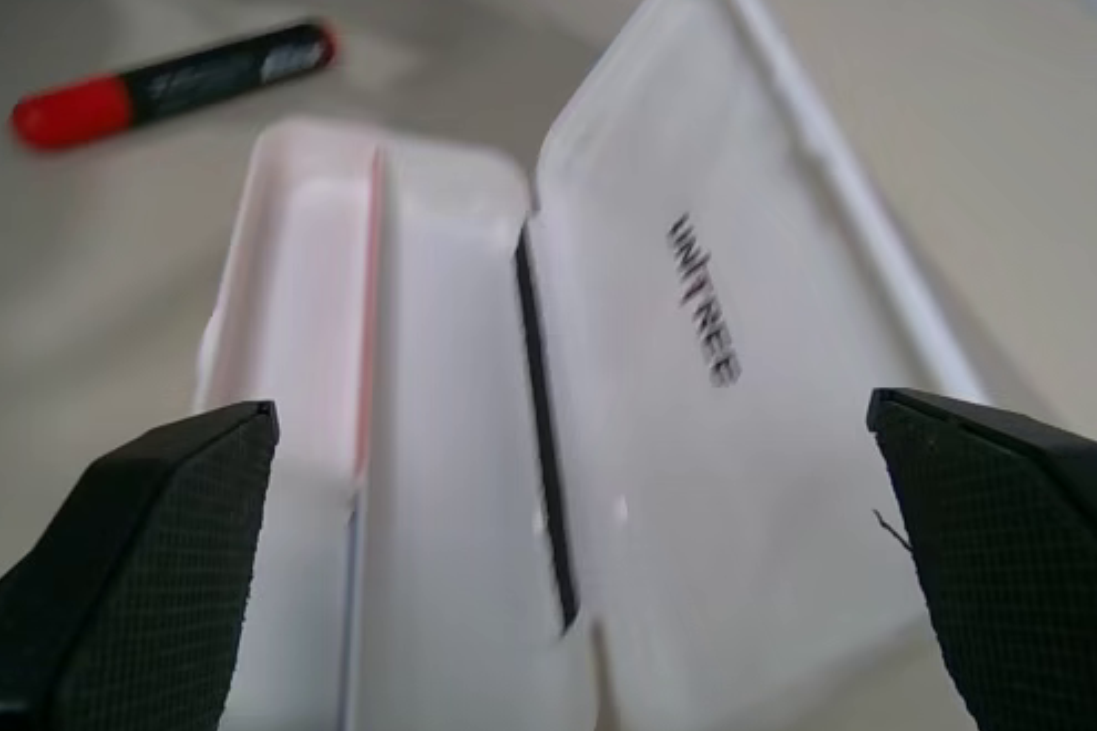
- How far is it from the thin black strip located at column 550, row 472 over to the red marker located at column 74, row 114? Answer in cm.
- 17.3 cm
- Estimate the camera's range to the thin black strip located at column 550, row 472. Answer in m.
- 0.229 m
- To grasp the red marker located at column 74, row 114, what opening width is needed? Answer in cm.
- 1.7 cm
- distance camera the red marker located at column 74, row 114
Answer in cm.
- 25.4 cm
